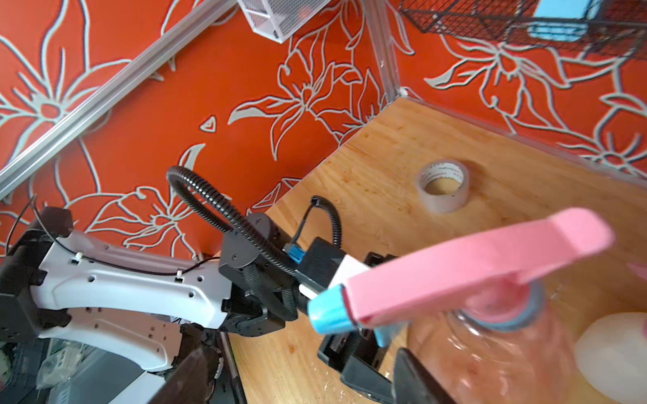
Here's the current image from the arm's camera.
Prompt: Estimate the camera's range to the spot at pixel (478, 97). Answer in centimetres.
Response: 64.1cm.

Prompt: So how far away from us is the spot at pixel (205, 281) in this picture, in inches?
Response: 11.6in.

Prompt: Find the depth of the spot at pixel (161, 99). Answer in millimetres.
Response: 556mm.

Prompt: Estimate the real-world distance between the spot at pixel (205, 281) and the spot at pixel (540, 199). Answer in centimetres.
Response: 55.4cm.

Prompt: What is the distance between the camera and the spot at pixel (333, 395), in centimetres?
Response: 44.6cm.

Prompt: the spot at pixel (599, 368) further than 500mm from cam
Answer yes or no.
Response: No.

